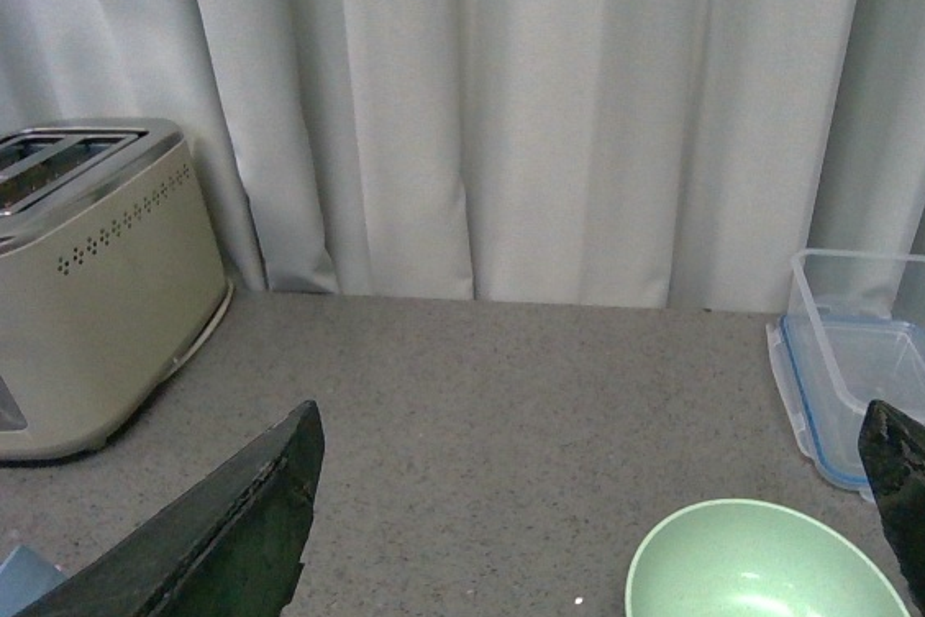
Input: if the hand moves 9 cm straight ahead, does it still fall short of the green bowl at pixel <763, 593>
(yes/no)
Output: yes
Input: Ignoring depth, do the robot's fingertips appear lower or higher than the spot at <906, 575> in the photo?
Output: In the photo, the robot's fingertips appear higher than the spot at <906, 575>.
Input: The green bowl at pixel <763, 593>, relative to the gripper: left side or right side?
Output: Going by the photo, right.
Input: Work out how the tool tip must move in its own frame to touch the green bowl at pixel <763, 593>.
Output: You'd move 12.6 cm right, 27.1 cm down and 15.1 cm forward.
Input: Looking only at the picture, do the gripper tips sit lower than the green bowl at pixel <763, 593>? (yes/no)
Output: No.
